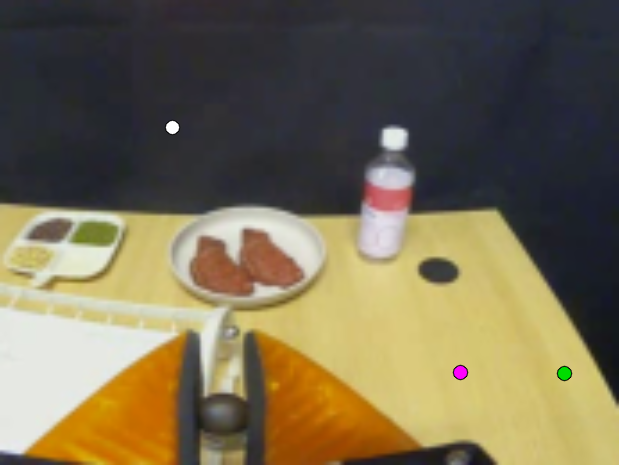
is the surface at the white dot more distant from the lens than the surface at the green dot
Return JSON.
{"estimate": true}
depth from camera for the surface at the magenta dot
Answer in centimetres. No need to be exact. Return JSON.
{"estimate_cm": 46}
